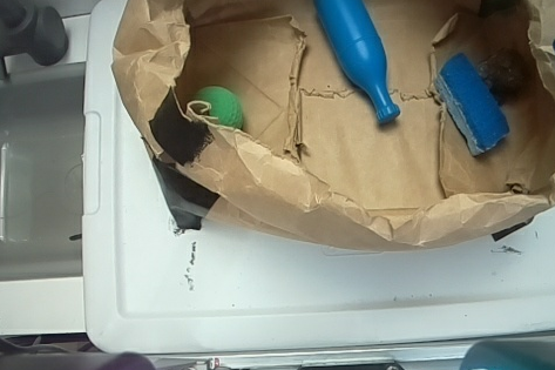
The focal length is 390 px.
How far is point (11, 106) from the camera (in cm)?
36.0
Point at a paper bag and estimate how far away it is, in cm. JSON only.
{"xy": [296, 195], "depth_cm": 16.7}
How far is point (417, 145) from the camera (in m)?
0.285
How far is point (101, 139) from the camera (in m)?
0.301
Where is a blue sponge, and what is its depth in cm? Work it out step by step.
Pixel: (471, 101)
Endpoints: (447, 61), (494, 145)
Apparent span = √((494 − 447)² + (145 − 61)²) = 96 px
True span ≈ 6.9 cm
Distance from the camera = focal length × true span ÷ apparent span = 390 × 6.9 ÷ 96 = 28.0 cm
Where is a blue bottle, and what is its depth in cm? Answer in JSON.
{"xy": [354, 45], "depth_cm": 26.9}
